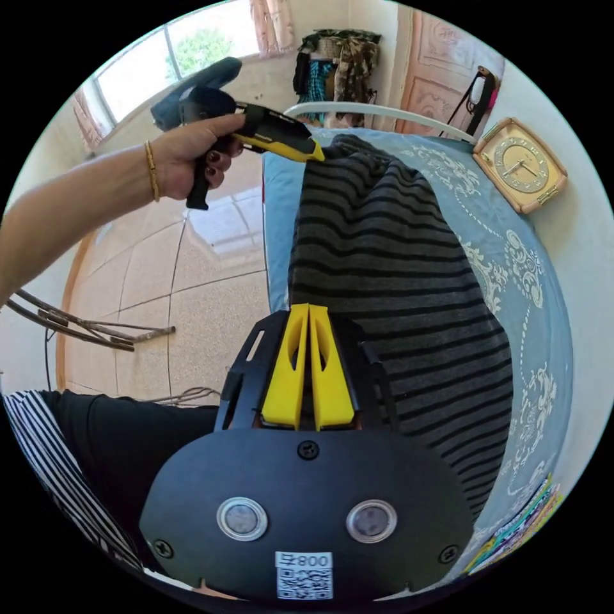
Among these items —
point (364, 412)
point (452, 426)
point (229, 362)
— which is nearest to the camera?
point (364, 412)

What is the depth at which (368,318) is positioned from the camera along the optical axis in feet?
0.725

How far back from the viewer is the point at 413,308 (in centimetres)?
22.5

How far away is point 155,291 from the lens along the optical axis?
0.946 meters

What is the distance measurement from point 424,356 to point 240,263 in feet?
3.240

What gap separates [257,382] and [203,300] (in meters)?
1.017

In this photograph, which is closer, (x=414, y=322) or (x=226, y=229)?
(x=414, y=322)

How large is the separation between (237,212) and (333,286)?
1221mm

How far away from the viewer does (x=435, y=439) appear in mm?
184

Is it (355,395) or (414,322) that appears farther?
(414,322)

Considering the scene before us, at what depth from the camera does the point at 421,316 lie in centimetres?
22.5

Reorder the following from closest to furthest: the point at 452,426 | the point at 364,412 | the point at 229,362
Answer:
the point at 364,412 < the point at 452,426 < the point at 229,362

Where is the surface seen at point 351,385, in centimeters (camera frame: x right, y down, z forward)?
(1.7, 3.1, 7.0)

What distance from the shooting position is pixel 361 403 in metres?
0.063

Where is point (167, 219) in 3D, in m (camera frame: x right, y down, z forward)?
(-1.233, -0.799, 1.148)

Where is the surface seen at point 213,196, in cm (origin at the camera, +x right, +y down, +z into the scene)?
(-78.7, -94.2, 117.3)

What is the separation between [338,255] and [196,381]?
928 millimetres

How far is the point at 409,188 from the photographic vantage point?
246mm

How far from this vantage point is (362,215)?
9.34 inches

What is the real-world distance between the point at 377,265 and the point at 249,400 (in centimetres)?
22.4

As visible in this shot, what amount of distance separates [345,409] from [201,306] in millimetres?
1035

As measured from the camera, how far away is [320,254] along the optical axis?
0.712 ft

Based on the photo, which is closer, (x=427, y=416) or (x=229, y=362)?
(x=427, y=416)
